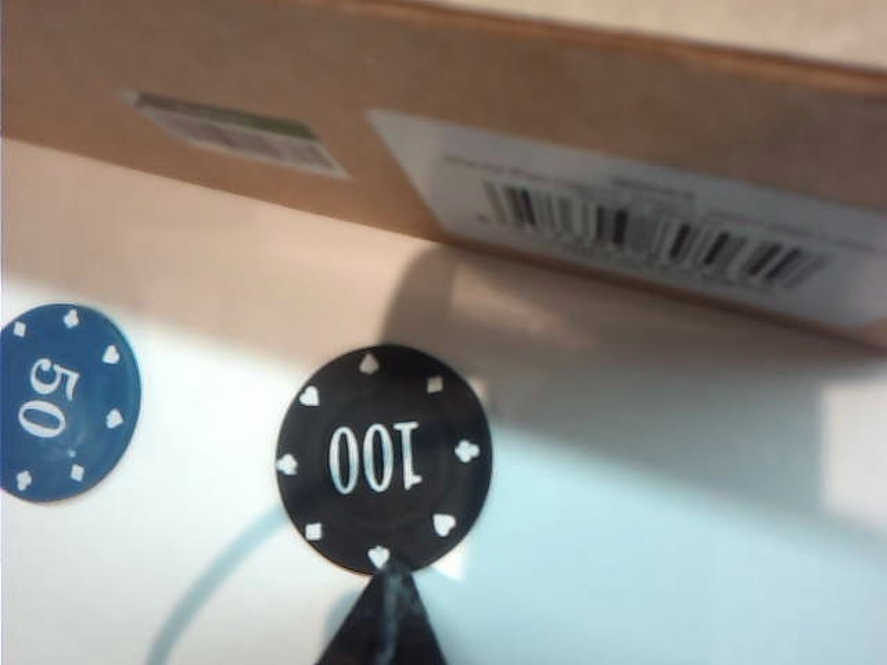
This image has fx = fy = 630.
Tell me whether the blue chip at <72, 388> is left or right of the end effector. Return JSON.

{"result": "left"}

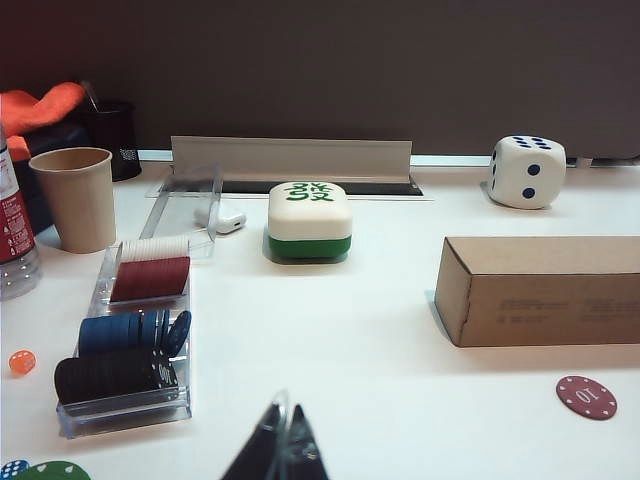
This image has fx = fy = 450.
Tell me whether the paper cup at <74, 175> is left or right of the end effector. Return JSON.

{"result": "left"}

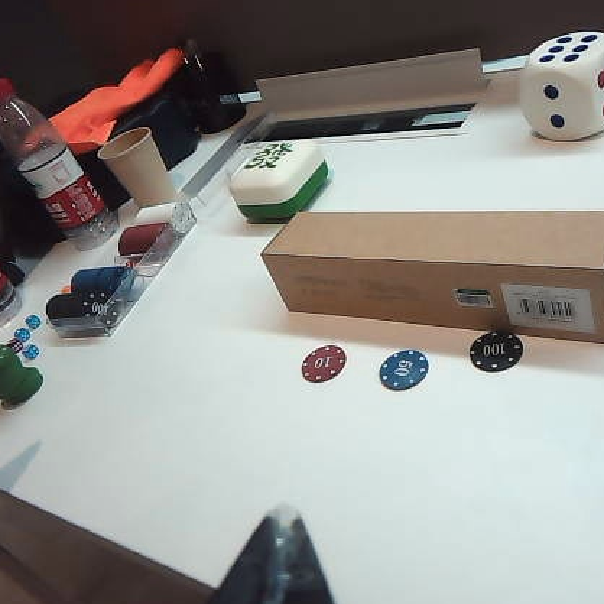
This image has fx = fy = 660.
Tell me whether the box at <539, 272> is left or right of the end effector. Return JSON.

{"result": "right"}

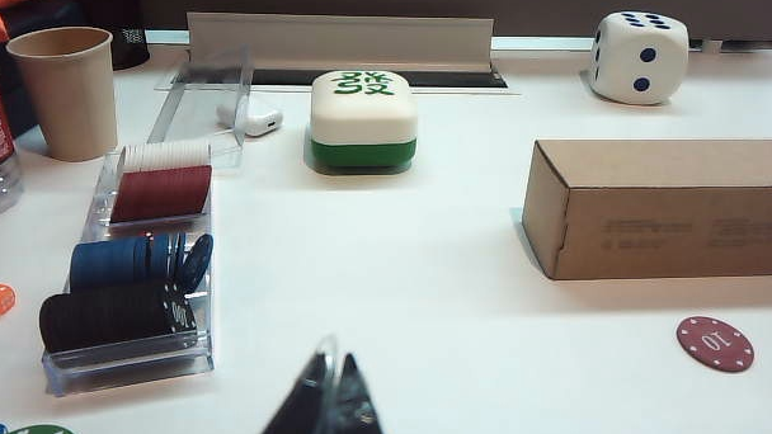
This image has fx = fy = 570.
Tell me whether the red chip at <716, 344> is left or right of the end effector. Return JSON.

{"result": "right"}

